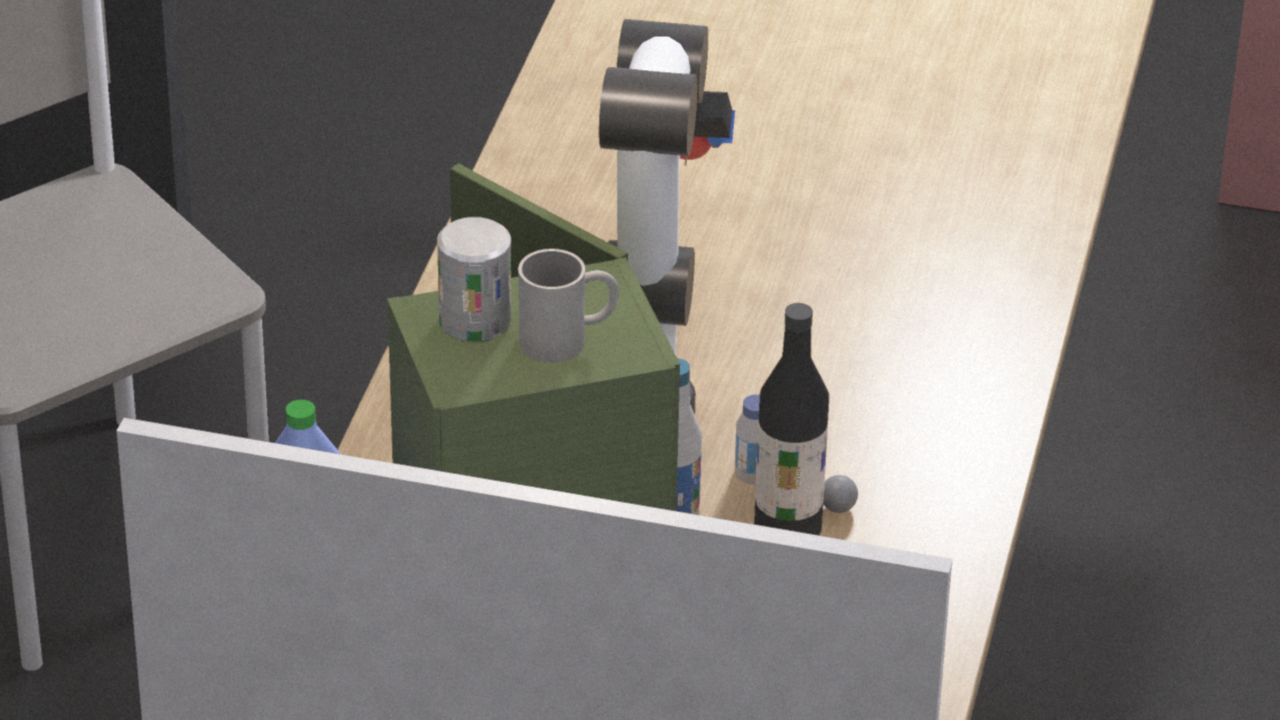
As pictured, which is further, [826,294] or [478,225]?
[826,294]

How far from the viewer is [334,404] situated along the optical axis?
227.62 inches

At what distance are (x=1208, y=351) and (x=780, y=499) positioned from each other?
1.826 metres

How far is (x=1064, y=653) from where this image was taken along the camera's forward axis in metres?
5.373

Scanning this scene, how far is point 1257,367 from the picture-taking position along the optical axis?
588.6 centimetres

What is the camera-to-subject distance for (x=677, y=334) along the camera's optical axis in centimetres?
458.6

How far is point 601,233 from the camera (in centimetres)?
474.2

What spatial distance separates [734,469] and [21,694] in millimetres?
1344

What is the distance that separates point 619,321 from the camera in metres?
3.974

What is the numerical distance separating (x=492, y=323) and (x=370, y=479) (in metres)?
0.379

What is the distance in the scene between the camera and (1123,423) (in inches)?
227.35

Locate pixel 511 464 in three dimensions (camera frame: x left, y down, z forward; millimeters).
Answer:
(130, 106, 3927)

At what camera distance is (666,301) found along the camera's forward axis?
14.128ft

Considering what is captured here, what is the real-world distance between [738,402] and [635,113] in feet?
1.604

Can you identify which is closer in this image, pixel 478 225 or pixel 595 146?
pixel 478 225

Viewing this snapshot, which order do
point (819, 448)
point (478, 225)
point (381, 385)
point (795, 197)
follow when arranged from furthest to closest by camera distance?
point (795, 197) > point (381, 385) > point (819, 448) > point (478, 225)

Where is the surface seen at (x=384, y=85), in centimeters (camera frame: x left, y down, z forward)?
(42.6, -45.7, 645.0)
